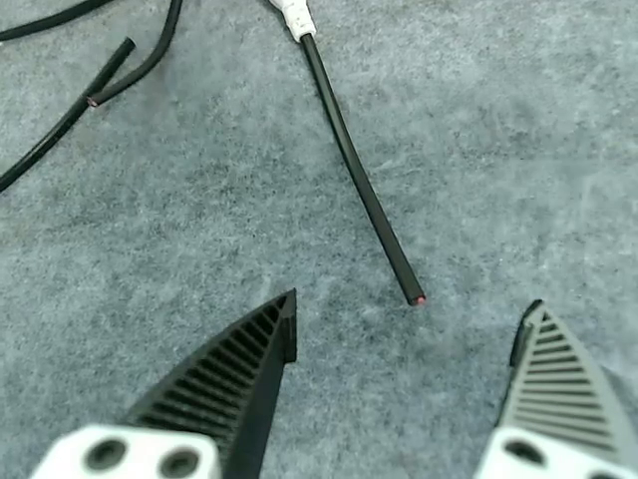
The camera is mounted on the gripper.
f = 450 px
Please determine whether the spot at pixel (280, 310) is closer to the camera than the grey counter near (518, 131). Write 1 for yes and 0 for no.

1

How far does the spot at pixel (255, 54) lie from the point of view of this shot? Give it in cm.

Roughly 19.7 cm from the viewpoint.

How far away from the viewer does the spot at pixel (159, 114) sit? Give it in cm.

Approximately 20.0 cm.

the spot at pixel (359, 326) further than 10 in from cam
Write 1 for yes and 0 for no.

0

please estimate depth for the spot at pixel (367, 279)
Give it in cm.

Somewhere near 16.3 cm.

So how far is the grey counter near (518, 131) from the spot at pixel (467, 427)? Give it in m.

Best guess: 0.105 m.

